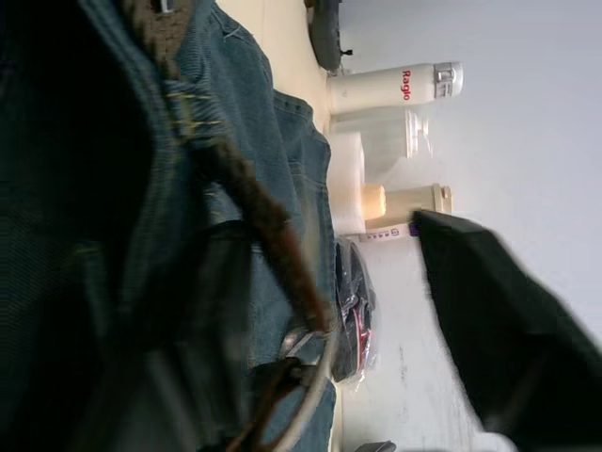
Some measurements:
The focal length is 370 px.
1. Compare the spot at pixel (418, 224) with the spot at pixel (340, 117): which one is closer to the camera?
The spot at pixel (418, 224)
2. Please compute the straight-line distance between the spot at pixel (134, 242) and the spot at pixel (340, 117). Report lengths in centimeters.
61.4 cm
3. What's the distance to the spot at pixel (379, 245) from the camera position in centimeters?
63.6 cm
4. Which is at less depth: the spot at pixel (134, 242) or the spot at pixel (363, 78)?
The spot at pixel (134, 242)
